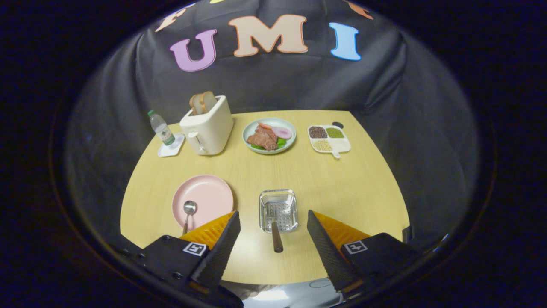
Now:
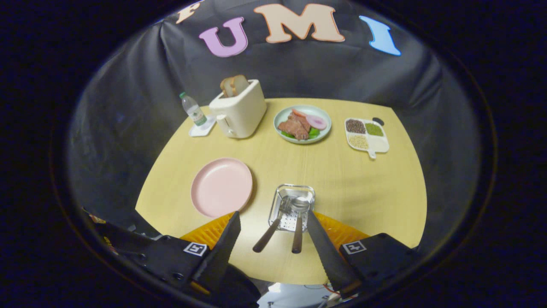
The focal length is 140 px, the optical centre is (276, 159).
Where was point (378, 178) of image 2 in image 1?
[347, 175]
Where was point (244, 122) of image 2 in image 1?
[215, 138]
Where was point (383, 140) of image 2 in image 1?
[344, 141]
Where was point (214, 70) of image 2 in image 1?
[179, 86]
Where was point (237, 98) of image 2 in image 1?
[208, 114]
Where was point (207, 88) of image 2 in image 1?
[171, 105]
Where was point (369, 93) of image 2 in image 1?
[327, 100]
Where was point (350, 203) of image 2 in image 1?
[326, 200]
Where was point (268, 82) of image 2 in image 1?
[232, 97]
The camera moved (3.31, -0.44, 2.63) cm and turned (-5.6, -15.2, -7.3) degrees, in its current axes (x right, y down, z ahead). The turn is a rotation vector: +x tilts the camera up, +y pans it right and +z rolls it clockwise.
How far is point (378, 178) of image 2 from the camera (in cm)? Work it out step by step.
Same point in image 1: (347, 175)
Lens distortion: too large to triangulate
Estimated depth ≈ 33.2 cm
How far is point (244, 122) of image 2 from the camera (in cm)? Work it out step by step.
Same point in image 1: (215, 138)
Lens distortion: too large to triangulate
Estimated depth ≈ 44.3 cm
